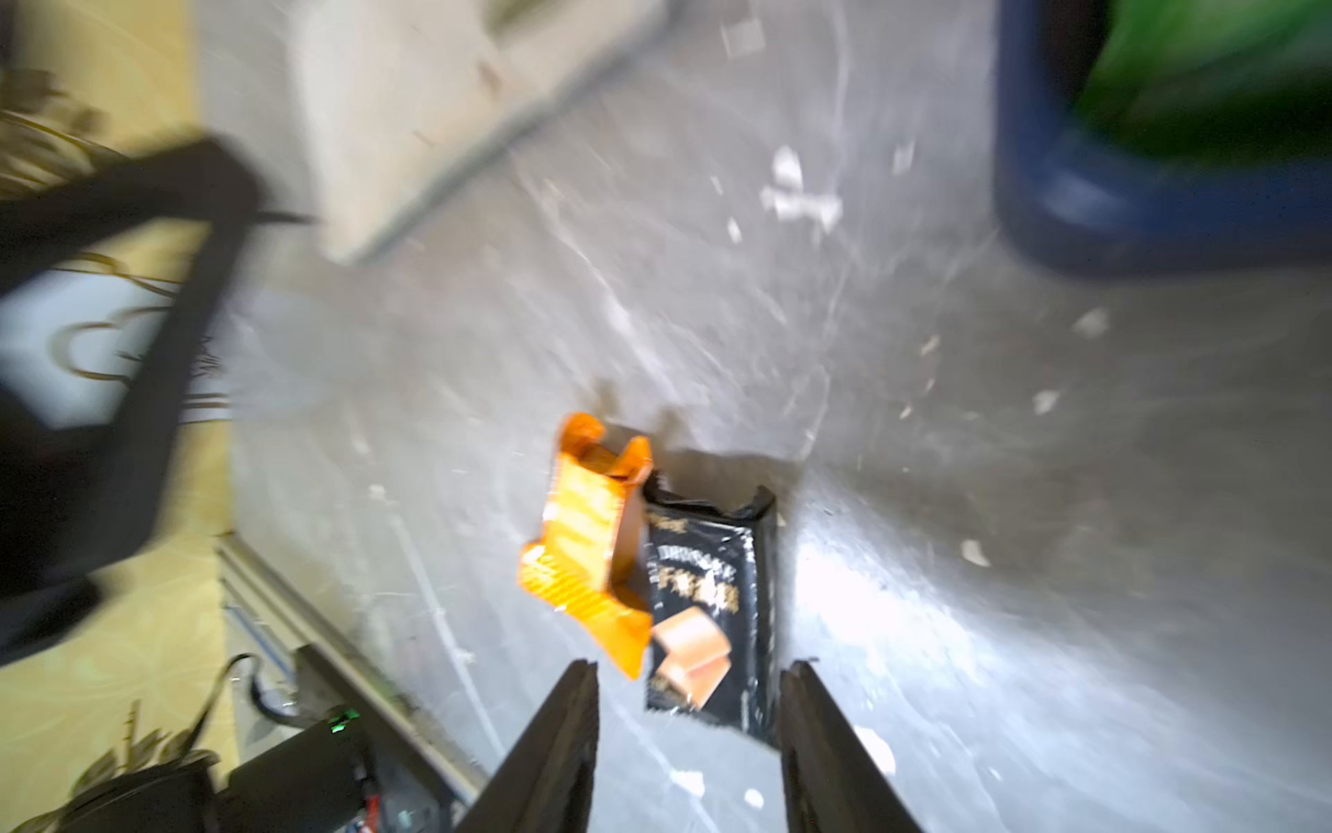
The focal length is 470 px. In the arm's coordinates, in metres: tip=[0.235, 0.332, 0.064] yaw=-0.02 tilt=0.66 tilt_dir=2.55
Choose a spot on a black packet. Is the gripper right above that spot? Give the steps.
Black packet: pixel (709, 576)
Spot straight below the gripper: (772, 582)
Gap right in the image: about -0.018 m
Gap up in the image: about -0.001 m
Image right, in the arm's axes = (cos(yaw), sin(yaw)) = (cos(-0.02), sin(-0.02)) = (1.000, -0.020)
Image up, in the arm's axes = (-sin(yaw), cos(yaw)) = (0.020, 1.000)
Move = gap right * image right + gap up * image up = -0.018 * (1.000, -0.020) + (-0.001) * (0.020, 1.000) = (-0.018, -0.001) m
Goal = tip + move = (0.235, 0.332) + (-0.018, -0.001) = (0.217, 0.331) m
Length of the move = sqrt((-0.018)^2 + (-0.001)^2) = 0.018 m
Lined up (within 0.02 m)? 0.018 < 0.02, so yes
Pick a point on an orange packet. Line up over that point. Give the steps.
Orange packet: pixel (585, 548)
Spot straight below the gripper: (772, 582)
Gap right in the image: about -0.067 m
Gap up in the image: about -0.002 m
Image right, in the arm's axes = (cos(yaw), sin(yaw)) = (cos(-0.02), sin(-0.02)) = (1.000, -0.020)
Image up, in the arm's axes = (-sin(yaw), cos(yaw)) = (0.020, 1.000)
Move = gap right * image right + gap up * image up = -0.067 * (1.000, -0.020) + (-0.002) * (0.020, 1.000) = (-0.067, -0.001) m
Goal = tip + move = (0.235, 0.332) + (-0.067, -0.001) = (0.168, 0.331) m
Length of the move = sqrt((-0.067)^2 + (-0.001)^2) = 0.067 m
Lined up before moving (within 0.02 m)? 0.067 >= 0.02, so no
